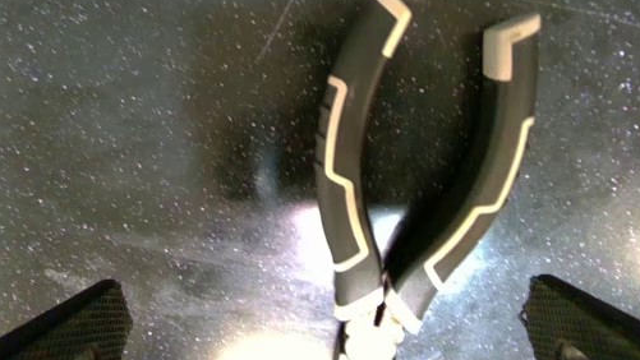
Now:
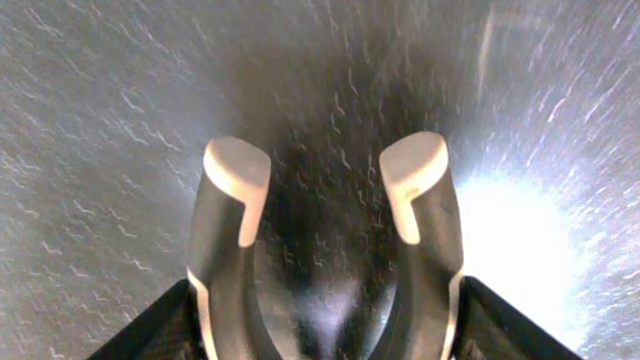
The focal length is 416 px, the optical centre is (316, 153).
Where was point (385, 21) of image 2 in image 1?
out of view
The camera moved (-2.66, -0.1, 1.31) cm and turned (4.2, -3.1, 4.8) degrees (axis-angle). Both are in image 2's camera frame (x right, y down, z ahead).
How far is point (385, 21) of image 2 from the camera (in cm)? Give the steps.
In image 1: out of view, so can't triangulate
Estimated depth ≈ 10.6 cm
